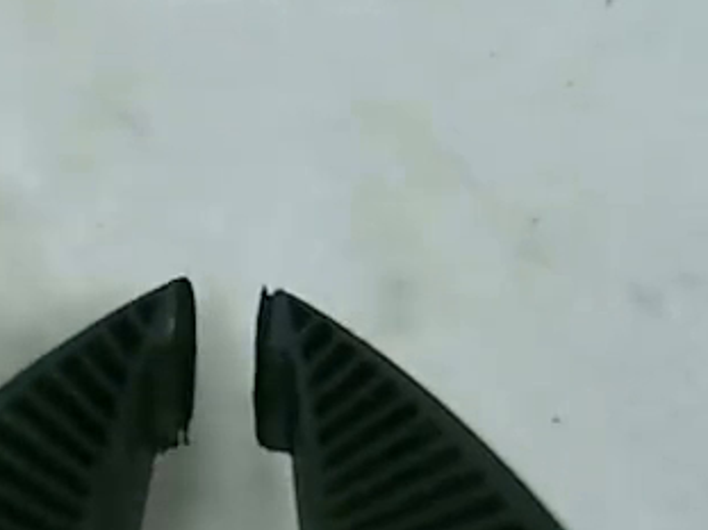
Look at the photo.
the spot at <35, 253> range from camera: 6.0 inches.
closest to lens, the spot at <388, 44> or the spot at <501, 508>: The spot at <501, 508>.
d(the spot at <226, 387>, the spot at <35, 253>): 1.4 inches.
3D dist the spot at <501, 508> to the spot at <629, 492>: 2.5 inches.
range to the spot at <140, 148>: 6.0 inches.
